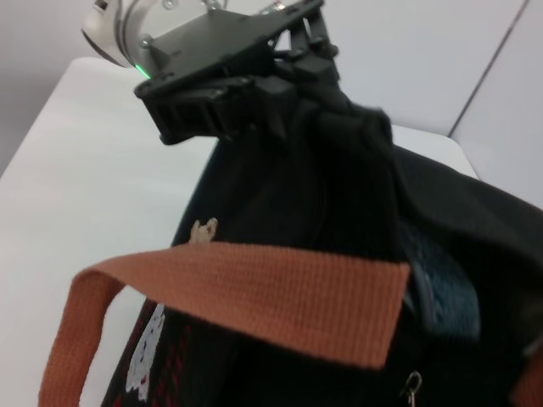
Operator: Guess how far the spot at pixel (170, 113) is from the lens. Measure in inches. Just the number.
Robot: 8.7
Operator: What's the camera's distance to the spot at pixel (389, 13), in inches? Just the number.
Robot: 28.2
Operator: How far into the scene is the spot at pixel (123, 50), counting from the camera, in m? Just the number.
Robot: 0.337
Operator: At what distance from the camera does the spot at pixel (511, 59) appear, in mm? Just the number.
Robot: 724
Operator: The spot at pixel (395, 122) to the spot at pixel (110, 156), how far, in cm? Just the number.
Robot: 45.9
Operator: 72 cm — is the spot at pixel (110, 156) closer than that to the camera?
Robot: yes
